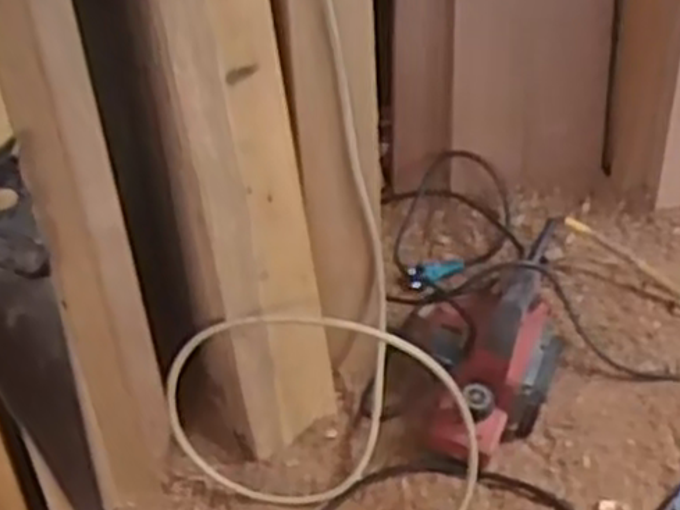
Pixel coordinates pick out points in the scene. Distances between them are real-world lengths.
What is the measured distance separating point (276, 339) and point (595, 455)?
16.51 inches

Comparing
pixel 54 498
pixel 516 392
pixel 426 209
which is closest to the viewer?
pixel 54 498

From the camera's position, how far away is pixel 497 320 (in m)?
1.25

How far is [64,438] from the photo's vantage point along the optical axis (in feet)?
3.36

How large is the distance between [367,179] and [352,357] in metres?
0.23

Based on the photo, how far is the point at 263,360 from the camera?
1108mm

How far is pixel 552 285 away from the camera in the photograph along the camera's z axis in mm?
1351

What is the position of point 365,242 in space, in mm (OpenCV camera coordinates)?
(28, -14, 1136)

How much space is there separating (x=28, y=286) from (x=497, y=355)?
0.56 metres

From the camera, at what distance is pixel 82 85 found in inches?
32.20

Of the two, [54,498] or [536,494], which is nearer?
[54,498]

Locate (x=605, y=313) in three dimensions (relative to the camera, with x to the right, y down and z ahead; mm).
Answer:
(347, 76, 1357)

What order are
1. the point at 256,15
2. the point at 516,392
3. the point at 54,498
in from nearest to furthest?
the point at 256,15
the point at 54,498
the point at 516,392

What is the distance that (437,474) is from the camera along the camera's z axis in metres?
1.19

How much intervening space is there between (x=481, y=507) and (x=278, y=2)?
607 millimetres

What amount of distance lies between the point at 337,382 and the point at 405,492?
150mm

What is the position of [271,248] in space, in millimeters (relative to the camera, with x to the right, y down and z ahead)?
(-70, -7, 1047)

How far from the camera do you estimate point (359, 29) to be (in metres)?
1.03

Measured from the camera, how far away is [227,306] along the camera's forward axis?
1066 mm

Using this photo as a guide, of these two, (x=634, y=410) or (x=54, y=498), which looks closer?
(x=54, y=498)

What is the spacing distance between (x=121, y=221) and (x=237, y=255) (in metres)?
0.15

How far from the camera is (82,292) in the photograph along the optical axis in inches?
36.87

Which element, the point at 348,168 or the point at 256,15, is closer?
the point at 256,15
